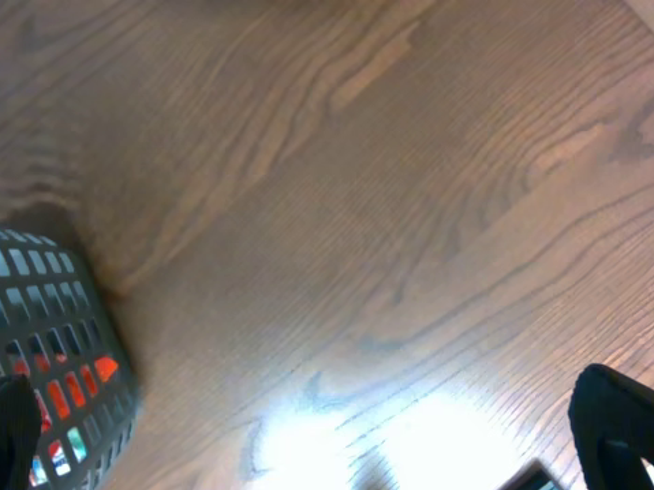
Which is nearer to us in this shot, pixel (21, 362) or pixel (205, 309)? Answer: Pixel (21, 362).
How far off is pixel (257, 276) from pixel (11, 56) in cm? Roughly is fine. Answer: ~34 cm.
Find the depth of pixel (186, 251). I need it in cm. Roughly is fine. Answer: ~44 cm.
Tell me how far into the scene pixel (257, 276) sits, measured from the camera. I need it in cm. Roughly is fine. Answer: ~44 cm.
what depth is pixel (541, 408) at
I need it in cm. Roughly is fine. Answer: ~43 cm.
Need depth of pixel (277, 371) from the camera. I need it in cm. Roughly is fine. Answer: ~44 cm.
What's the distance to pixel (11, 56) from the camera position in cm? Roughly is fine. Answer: ~44 cm.
